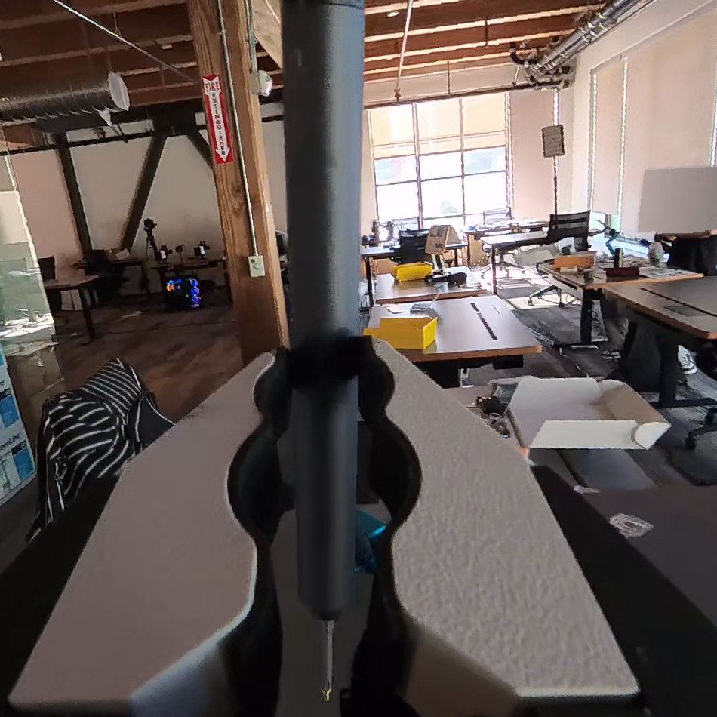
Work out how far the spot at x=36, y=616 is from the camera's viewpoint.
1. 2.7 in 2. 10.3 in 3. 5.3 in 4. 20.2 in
1
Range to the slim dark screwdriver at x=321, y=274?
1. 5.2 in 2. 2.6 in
1
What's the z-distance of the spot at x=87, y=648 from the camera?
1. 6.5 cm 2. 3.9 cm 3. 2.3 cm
1
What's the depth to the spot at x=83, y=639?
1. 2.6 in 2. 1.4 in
1
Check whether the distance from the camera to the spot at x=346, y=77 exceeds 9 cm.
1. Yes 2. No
1
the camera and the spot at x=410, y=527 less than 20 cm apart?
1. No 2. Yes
2
